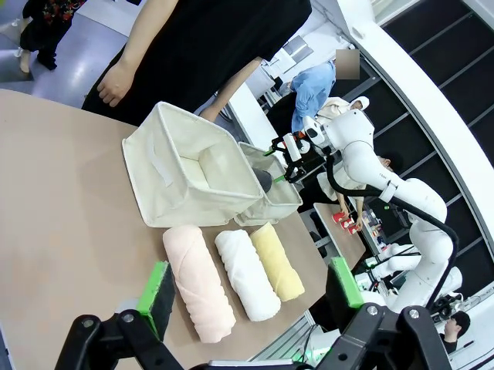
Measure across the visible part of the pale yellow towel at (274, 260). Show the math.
Real size ≈ 20.6 cm
Endpoints: (258, 229), (294, 298)
Apparent size = √((294 - 258)² + (298 - 229)²) = 78 px
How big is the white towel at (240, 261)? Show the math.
Real size ≈ 21.3 cm
Endpoints: (225, 231), (268, 318)
Apparent size = √((268 - 225)² + (318 - 231)²) = 97 px
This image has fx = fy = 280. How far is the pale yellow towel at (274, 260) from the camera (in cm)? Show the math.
Depth = focal length · real size / apparent size = 280 · 20.6 / 78 = 73.9 cm
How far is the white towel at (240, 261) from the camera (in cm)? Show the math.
Depth = focal length · real size / apparent size = 280 · 21.3 / 97 = 61.5 cm
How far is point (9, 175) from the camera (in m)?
0.310
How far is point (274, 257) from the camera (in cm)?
71.7
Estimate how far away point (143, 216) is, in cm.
50.7
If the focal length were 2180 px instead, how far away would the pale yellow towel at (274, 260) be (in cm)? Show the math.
Depth = focal length · real size / apparent size = 2180 · 20.6 / 78 = 575.7 cm
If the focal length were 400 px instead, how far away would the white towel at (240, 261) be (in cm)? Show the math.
Depth = focal length · real size / apparent size = 400 · 21.3 / 97 = 87.8 cm
